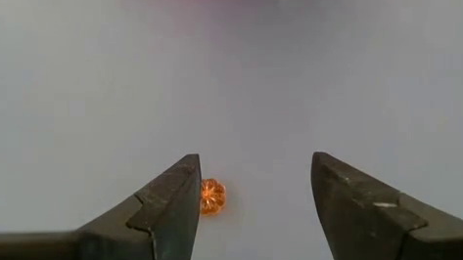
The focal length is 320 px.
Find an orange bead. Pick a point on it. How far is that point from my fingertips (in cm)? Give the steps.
Where the fingertips would meet: pixel (252, 173), depth ≈ 10.9 cm
Orange bead: pixel (210, 195), depth ≈ 19.9 cm
Forward = object depth - fingertip depth = 19.9 - 10.9 = 9.0 cm
Right of the fingertips ≈ -1.7 cm
Down from the fingertips ≈ 2.9 cm
Distance = sqrt(forward^2 + right^2 + down^2) = sqrt(9.0^2 + (-1.7)^2 + 2.9^2) = 9.6 cm
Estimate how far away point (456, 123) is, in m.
0.216
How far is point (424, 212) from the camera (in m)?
0.065
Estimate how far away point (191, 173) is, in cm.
8.9
